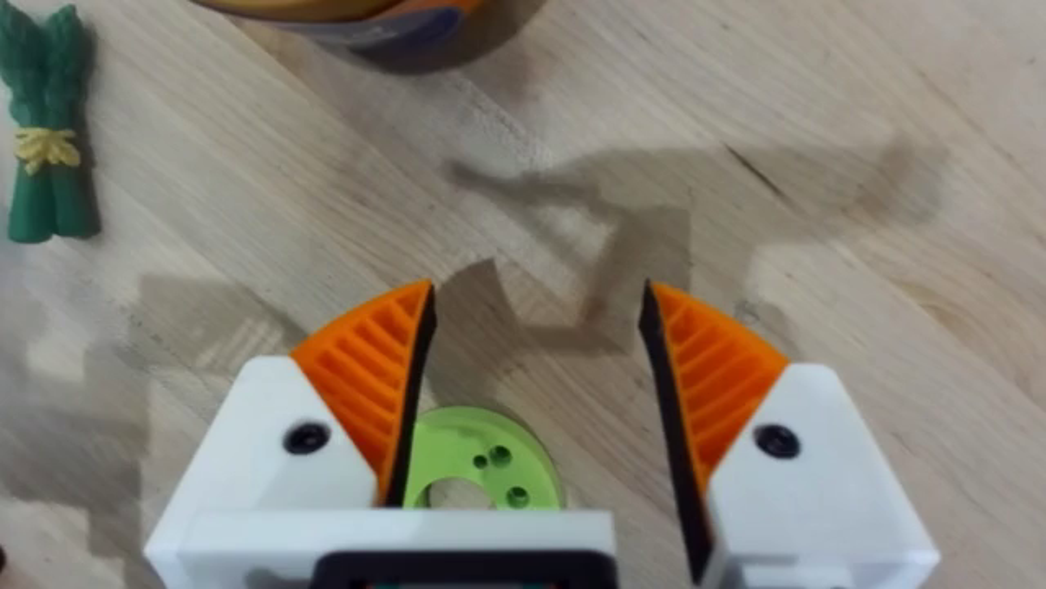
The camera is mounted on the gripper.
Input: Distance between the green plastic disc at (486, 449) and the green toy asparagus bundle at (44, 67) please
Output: about 255 mm
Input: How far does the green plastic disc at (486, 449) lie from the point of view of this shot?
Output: about 252 mm
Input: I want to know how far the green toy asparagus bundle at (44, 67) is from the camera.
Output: about 262 mm
